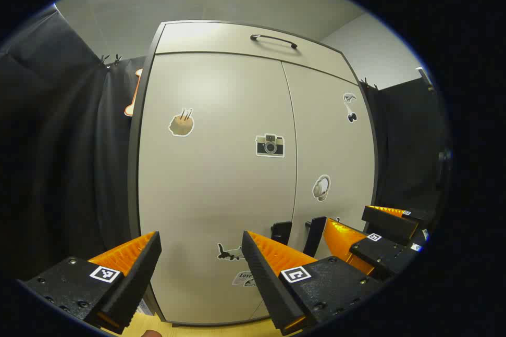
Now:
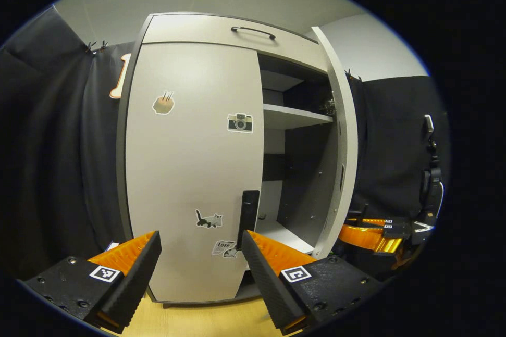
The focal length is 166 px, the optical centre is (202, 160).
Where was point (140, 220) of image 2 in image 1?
hidden
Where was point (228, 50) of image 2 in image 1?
[249, 61]
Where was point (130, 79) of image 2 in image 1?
[143, 96]
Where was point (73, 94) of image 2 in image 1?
[87, 109]
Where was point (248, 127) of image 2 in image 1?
[279, 151]
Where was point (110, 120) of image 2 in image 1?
[124, 140]
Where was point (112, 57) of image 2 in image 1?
[126, 71]
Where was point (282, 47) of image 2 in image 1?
[305, 56]
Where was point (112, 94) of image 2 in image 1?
[126, 111]
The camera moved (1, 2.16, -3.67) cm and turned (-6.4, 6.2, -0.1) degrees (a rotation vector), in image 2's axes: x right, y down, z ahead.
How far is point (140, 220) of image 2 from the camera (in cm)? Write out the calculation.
Match in image 1: hidden, so can't triangulate
Estimated depth ≈ 27.4 cm
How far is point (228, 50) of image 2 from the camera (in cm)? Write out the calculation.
Match in image 1: (249, 61)
Lens distortion: too large to triangulate
Estimated depth ≈ 27.4 cm
